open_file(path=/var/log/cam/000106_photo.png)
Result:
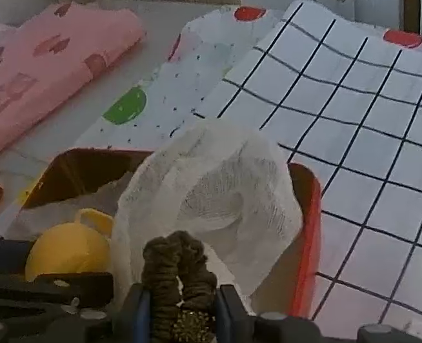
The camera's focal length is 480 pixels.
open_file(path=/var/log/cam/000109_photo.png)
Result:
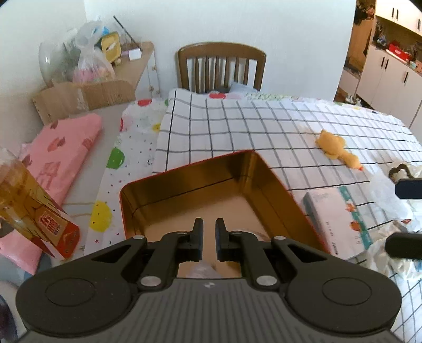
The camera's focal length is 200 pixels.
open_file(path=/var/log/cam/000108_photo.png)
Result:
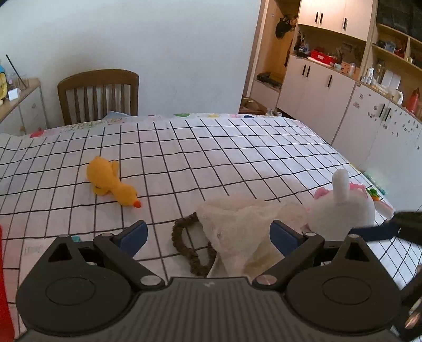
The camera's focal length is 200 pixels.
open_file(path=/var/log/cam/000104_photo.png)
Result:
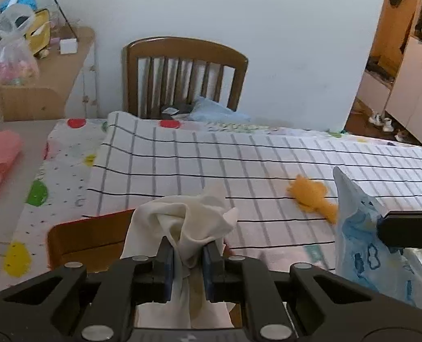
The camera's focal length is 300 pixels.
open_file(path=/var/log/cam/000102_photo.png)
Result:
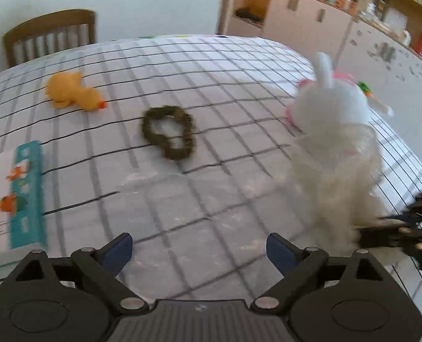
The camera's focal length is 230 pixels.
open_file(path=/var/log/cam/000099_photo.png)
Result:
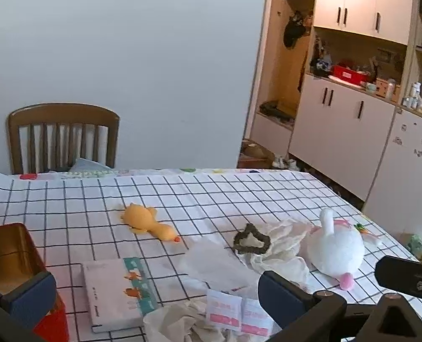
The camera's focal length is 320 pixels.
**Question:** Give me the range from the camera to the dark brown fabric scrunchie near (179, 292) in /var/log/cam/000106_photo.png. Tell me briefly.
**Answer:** The dark brown fabric scrunchie near (179, 292) in /var/log/cam/000106_photo.png sits about 128 mm away.

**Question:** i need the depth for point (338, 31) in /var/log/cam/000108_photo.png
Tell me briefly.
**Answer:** The depth is 1340 mm.

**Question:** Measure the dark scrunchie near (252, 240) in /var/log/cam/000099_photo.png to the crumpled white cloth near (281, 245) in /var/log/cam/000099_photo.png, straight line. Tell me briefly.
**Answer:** They're about 51 mm apart.

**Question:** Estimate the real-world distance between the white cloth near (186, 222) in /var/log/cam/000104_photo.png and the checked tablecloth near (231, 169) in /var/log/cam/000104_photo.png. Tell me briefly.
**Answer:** Roughly 390 mm.

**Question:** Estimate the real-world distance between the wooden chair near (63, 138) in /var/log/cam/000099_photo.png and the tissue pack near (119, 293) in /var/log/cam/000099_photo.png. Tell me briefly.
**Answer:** About 1032 mm apart.

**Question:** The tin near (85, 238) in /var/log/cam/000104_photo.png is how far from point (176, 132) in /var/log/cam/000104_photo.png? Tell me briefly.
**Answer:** Best guess: 314 mm.

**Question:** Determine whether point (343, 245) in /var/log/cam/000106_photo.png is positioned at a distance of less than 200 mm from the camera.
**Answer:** no

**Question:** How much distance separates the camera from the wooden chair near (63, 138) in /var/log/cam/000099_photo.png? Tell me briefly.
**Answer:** The depth is 1216 mm.

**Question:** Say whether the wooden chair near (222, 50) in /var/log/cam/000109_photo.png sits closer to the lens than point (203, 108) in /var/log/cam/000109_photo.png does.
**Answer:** no

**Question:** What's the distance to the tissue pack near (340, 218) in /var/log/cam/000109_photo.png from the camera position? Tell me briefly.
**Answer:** Maybe 231 mm.

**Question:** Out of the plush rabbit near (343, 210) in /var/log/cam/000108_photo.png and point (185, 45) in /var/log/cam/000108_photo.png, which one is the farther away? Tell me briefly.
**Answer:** The farther one is point (185, 45) in /var/log/cam/000108_photo.png.

